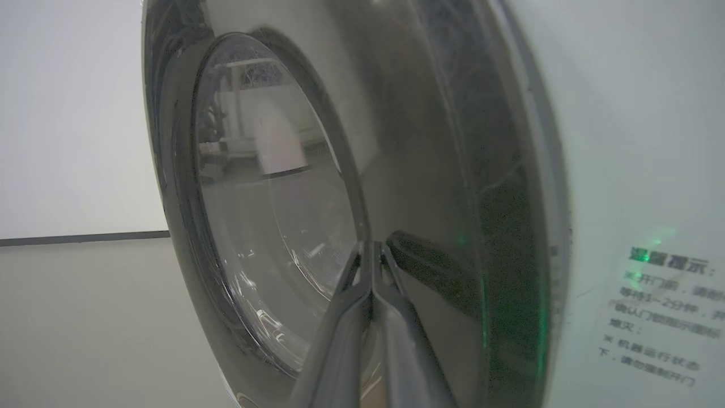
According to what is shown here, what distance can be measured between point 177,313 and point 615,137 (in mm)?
969

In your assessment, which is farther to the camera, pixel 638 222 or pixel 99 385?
pixel 99 385

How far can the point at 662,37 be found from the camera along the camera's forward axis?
0.206 feet

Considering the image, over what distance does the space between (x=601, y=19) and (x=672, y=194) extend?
0.161 feet

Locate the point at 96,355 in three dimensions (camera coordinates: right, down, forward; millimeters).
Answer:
(-632, 357, 621)

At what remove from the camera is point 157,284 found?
0.879 meters

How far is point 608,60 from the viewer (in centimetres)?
7.0

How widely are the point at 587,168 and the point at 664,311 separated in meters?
0.045

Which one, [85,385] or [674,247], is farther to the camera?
[85,385]

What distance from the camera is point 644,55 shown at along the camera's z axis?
6.6 centimetres

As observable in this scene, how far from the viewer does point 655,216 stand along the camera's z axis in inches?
2.79

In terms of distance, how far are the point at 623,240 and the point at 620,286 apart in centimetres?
1.4

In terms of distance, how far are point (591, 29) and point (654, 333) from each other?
87mm

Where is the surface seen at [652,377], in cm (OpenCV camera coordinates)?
(8.6, 5.1, 7.7)

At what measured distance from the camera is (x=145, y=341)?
2.179ft

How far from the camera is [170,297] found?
82.7 cm

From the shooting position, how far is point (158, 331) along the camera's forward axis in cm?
69.6

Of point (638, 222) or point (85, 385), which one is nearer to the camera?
point (638, 222)

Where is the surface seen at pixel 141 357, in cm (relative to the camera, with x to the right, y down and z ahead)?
(-51.7, 35.6, 62.3)

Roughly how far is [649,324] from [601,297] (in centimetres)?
1.3

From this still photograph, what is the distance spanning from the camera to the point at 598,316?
0.275 feet
